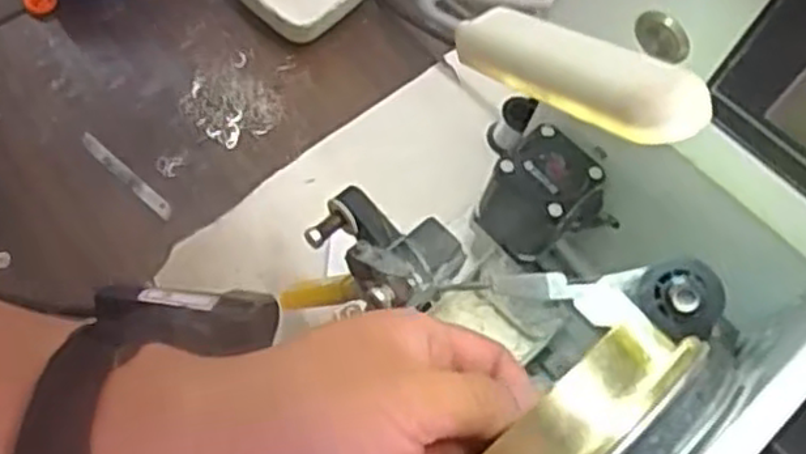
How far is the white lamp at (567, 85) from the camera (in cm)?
25.5
